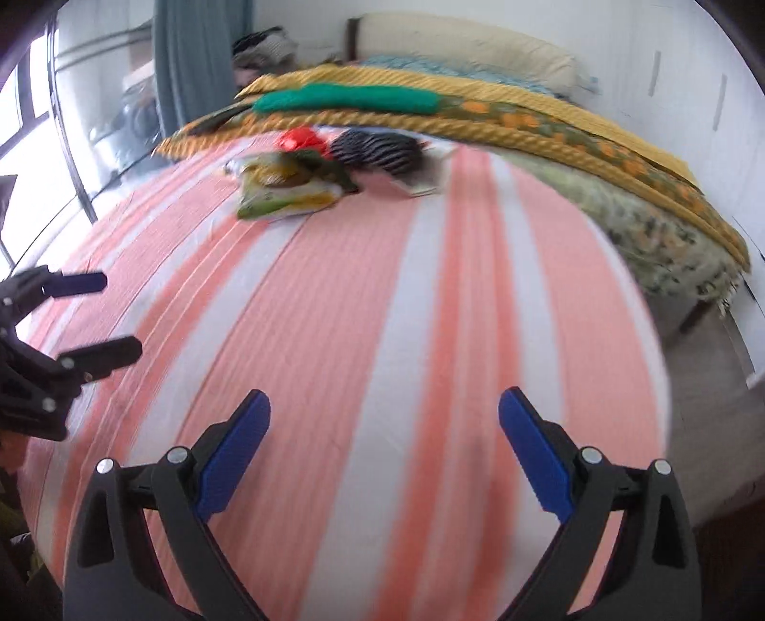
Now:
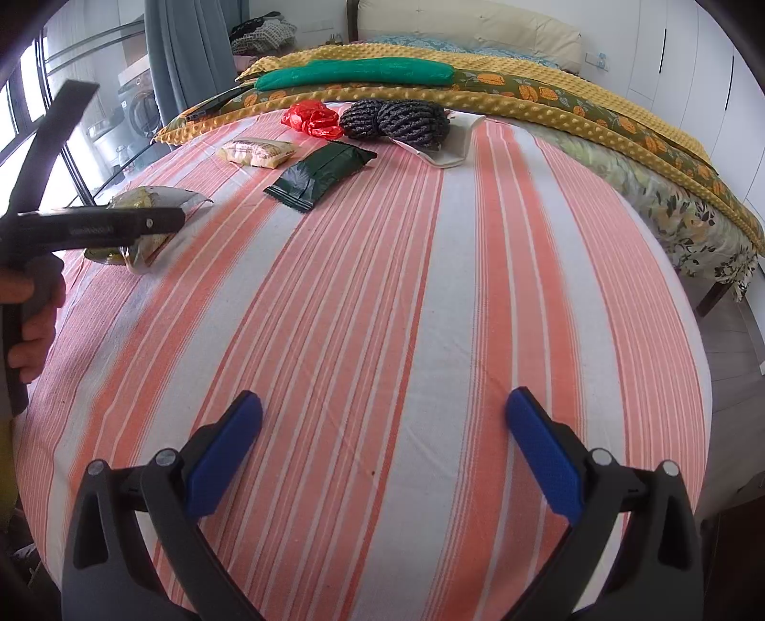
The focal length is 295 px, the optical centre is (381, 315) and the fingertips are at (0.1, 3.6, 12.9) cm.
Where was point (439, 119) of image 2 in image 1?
[416, 151]
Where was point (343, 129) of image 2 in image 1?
[330, 157]
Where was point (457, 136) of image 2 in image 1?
[433, 166]
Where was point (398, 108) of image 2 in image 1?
[379, 140]
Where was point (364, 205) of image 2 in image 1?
[345, 227]
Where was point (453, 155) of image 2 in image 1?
[427, 183]
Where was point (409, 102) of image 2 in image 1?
[391, 134]
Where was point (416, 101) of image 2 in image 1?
[399, 132]
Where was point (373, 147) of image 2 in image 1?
[356, 174]
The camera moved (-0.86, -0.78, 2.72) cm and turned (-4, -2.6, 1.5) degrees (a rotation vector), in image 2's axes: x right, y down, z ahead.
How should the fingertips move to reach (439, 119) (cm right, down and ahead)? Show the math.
In image 1: (416, 151)
Lens distortion: too large to triangulate
Estimated depth ≈ 19.7 cm
Right of the camera ≈ 4.7 cm
Down from the camera ≈ -15.9 cm
From the fingertips = (right, down, depth) − fingertips = (4.7, -15.9, 19.7) − (0.1, 3.6, 12.9) = (4.6, -19.5, 6.8) cm
Between the fingers? no
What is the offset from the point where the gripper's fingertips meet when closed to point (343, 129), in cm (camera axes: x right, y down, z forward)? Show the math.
In image 1: (330, 157)
Lens distortion: too large to triangulate
Estimated depth ≈ 24.7 cm
Right of the camera ≈ -3.7 cm
Down from the camera ≈ -18.3 cm
From the fingertips = (right, down, depth) − fingertips = (-3.7, -18.3, 24.7) − (0.1, 3.6, 12.9) = (-3.8, -21.9, 11.8) cm
Between the fingers? no
